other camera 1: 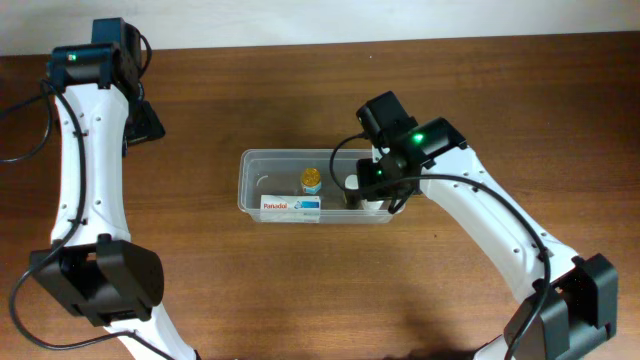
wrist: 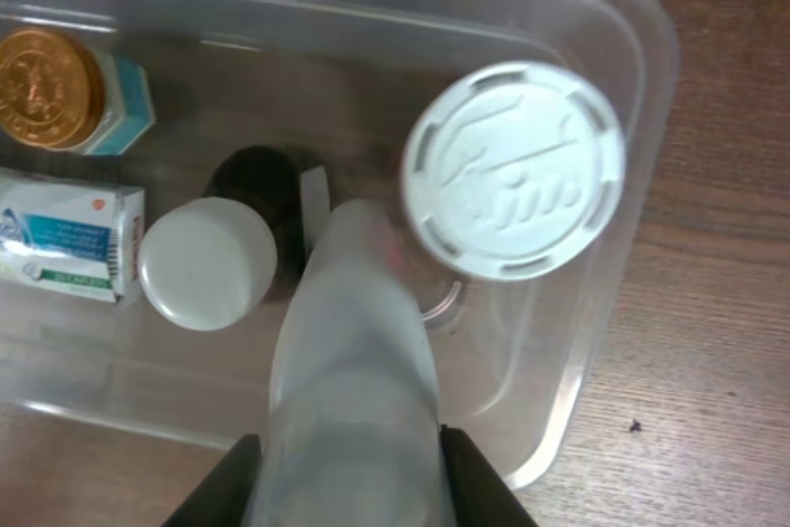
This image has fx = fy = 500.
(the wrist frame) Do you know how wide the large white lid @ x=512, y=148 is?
Probably around 35 mm.
